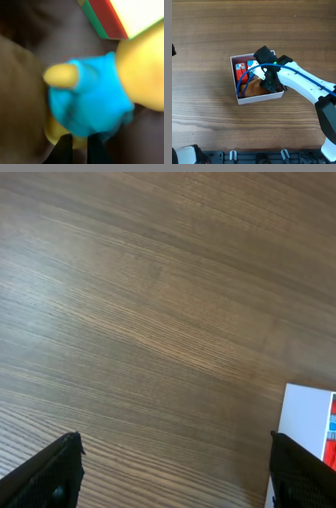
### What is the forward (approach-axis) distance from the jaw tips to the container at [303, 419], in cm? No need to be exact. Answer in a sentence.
The approach depth from the fingertips to the container at [303, 419] is about 20 cm.

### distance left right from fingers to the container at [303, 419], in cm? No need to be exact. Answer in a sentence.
Compared with the fingertips, the container at [303, 419] sits off to the side by 14 cm to the right.

